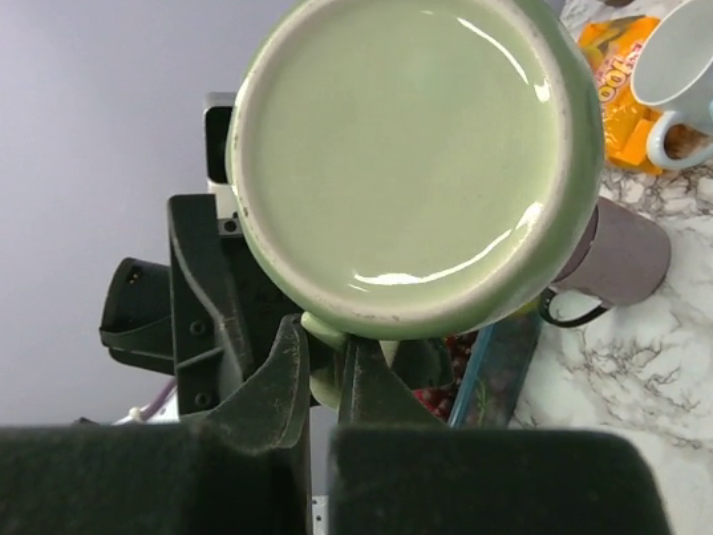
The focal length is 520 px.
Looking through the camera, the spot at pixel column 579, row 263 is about 431 mm away.
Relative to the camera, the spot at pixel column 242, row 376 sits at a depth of 160 mm.
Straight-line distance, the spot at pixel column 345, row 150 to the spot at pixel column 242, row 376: 84 mm.
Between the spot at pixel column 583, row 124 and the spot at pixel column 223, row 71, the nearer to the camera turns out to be the spot at pixel column 583, row 124.
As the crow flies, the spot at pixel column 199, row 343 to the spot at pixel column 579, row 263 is 330 mm.
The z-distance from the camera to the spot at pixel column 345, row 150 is 109 mm.
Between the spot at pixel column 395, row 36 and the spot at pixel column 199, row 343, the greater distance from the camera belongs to the spot at pixel column 199, row 343.
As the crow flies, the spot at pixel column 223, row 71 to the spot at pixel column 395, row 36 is 683 mm.
